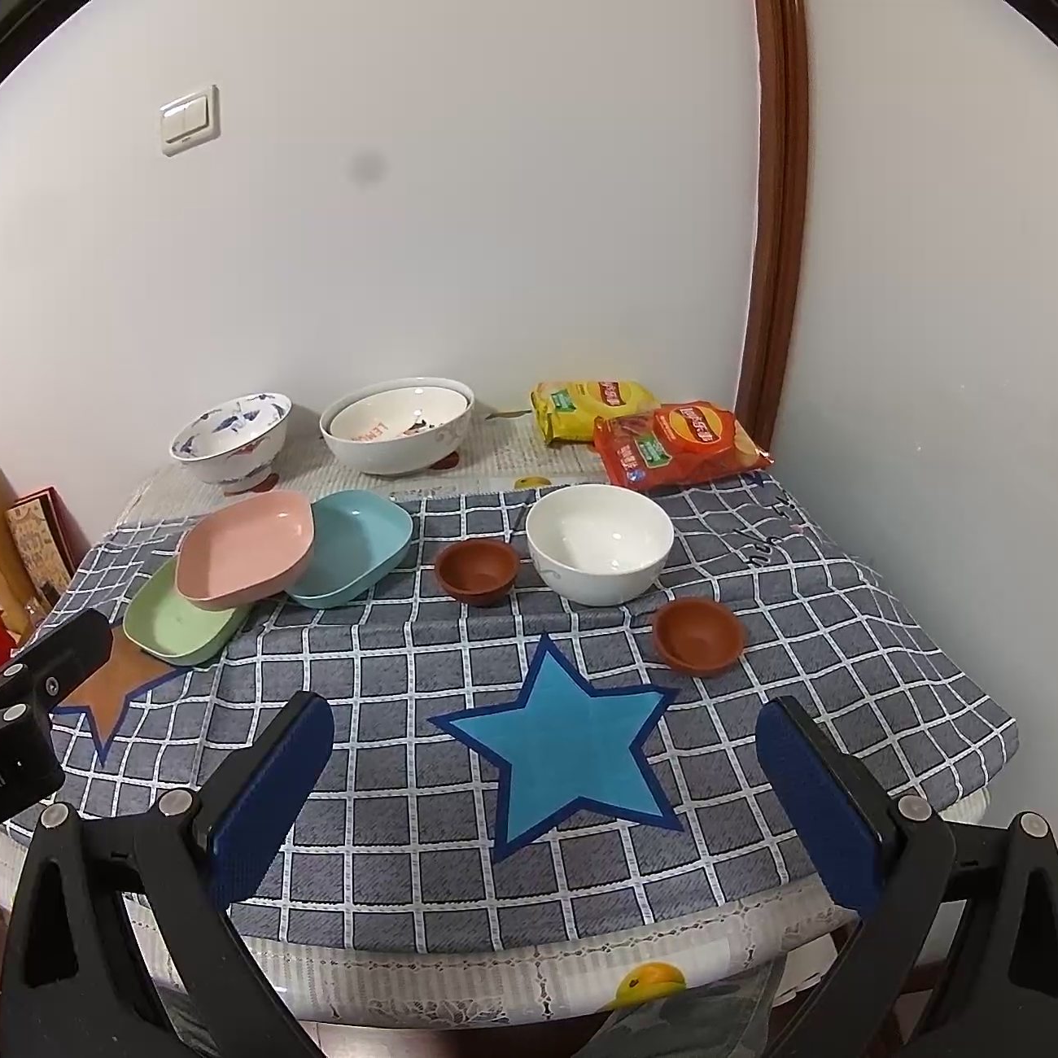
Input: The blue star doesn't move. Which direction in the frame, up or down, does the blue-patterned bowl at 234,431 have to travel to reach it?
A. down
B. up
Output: A. down
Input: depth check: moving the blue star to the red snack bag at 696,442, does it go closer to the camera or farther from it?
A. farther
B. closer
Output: A. farther
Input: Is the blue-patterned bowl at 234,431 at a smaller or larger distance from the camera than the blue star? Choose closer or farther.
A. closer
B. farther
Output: B. farther
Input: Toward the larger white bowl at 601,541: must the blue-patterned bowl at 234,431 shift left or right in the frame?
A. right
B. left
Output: A. right
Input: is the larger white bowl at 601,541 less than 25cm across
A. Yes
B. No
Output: A. Yes
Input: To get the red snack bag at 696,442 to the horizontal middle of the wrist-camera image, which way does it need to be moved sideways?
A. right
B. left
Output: B. left
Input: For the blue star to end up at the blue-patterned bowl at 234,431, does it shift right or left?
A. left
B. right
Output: A. left
